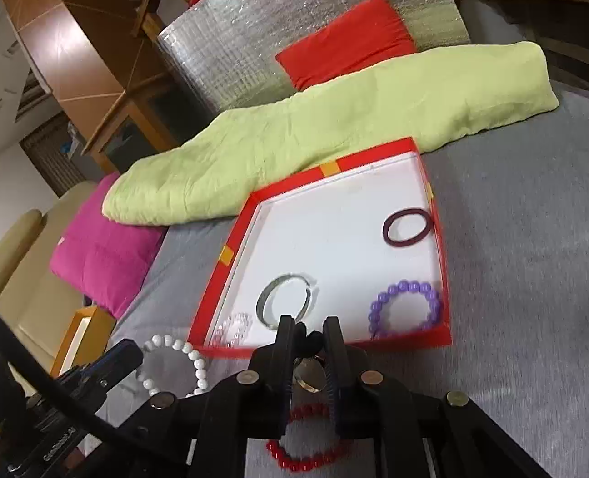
Q1. Depth to the point at 158,292, please. Roughly is fine.
A1. roughly 47cm

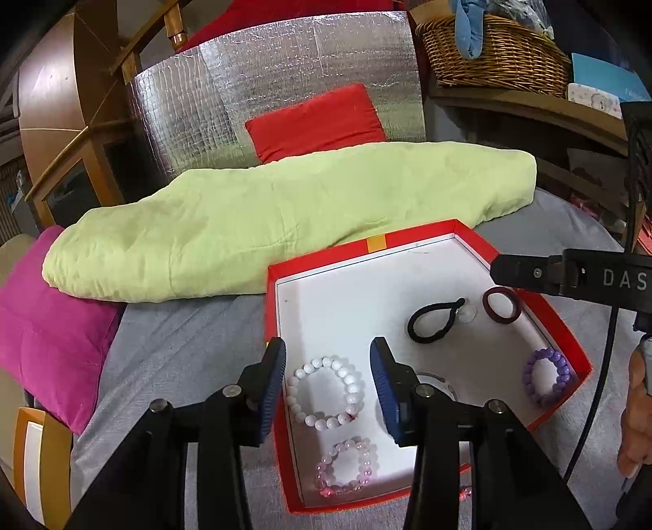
Q2. Depth to the point at 399,483, please. Roughly is fine.
A2. roughly 13cm

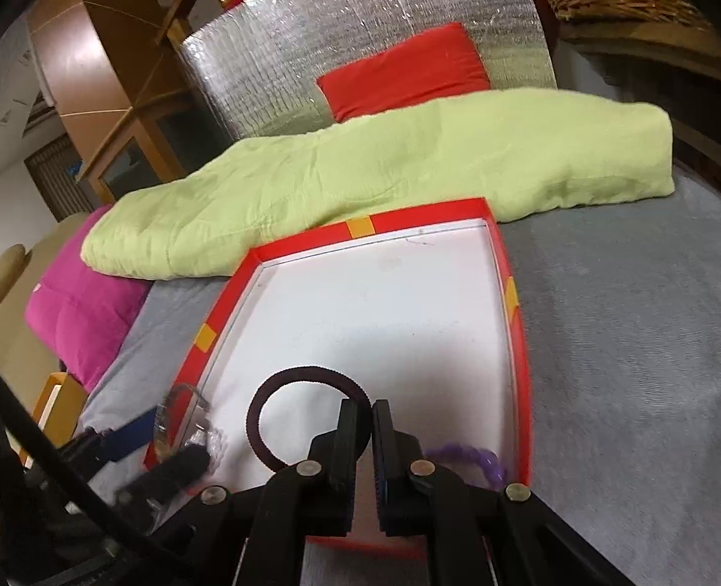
Q3. Depth to the point at 445,269, please. Roughly is fine.
A3. roughly 24cm

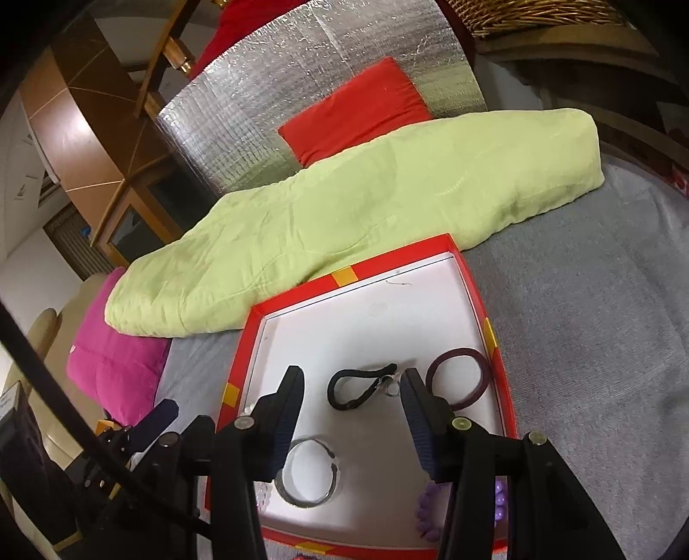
Q4. Depth to the point at 437,309, please. Roughly is fine.
A4. roughly 23cm

